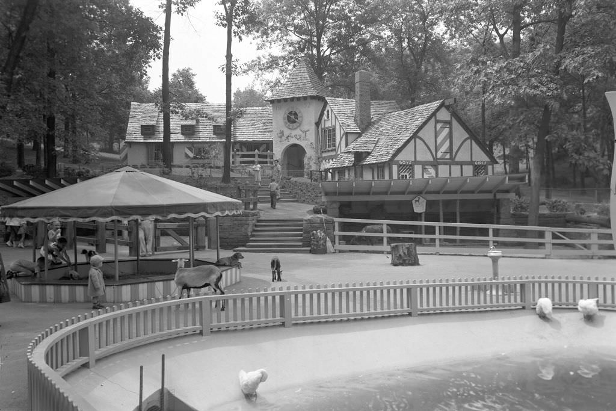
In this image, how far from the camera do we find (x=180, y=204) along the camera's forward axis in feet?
44.3

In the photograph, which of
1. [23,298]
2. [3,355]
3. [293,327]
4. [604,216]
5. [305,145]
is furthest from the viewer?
[305,145]

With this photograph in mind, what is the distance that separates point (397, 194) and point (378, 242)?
2.98 meters

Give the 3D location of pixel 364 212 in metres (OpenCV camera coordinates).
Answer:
(2.64, 0.33, 28.11)

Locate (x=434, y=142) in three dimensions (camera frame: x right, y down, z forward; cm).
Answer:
(638, -317, 3070)

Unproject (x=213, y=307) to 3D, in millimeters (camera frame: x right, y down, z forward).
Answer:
(-1795, 1926, 11484)

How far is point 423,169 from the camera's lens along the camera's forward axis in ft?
101

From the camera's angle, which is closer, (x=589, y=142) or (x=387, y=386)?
(x=387, y=386)

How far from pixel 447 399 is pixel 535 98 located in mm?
19971

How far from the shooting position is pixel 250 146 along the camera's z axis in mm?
49062

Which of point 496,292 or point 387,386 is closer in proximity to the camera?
point 387,386

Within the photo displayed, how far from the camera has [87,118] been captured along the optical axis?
30734 millimetres

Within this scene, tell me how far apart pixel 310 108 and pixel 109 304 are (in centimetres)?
2982

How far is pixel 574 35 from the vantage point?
25.1 meters

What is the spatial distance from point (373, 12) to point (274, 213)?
23.9m

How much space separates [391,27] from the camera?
148 ft

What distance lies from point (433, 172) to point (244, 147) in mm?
21566

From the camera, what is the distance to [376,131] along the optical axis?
110 ft

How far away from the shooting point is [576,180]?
52.4 metres

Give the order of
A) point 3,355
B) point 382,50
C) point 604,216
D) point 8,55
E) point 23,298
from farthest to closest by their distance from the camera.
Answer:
point 382,50, point 604,216, point 8,55, point 23,298, point 3,355

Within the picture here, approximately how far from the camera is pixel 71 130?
30.7 metres

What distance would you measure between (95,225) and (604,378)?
1833 cm

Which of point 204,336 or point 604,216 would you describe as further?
point 604,216
